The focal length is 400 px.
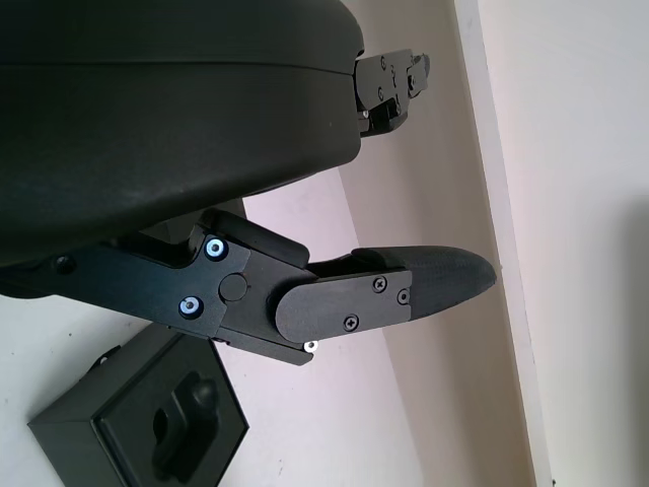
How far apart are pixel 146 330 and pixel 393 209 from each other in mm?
387

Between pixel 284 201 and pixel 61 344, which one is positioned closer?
pixel 61 344

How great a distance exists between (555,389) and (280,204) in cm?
52.8

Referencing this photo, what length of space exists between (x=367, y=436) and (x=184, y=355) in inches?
16.77

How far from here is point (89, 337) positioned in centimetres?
17.3

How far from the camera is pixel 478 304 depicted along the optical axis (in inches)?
22.03

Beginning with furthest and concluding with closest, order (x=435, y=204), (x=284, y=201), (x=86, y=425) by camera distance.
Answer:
1. (x=435, y=204)
2. (x=284, y=201)
3. (x=86, y=425)

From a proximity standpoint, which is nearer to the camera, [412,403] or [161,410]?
[161,410]

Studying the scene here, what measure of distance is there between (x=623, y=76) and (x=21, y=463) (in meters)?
0.569

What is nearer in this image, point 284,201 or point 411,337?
point 284,201

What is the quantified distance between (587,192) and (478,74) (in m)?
0.199

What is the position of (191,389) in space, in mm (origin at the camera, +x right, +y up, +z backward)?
(-61, -69, -183)

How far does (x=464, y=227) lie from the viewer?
0.513 m

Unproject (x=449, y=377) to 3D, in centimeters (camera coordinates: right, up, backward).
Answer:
(20.2, -22.2, -63.6)

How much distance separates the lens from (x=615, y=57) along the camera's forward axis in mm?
414

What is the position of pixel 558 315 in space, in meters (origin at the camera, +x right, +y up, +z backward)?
(0.326, -0.105, -0.549)

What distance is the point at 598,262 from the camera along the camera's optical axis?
0.506 m

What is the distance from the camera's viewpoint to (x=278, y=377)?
351 mm

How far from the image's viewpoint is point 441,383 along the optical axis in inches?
25.36

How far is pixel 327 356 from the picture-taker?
1.449 feet

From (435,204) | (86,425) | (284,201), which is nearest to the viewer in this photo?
(86,425)

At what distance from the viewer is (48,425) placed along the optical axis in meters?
0.143

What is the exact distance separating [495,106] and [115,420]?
0.473 meters
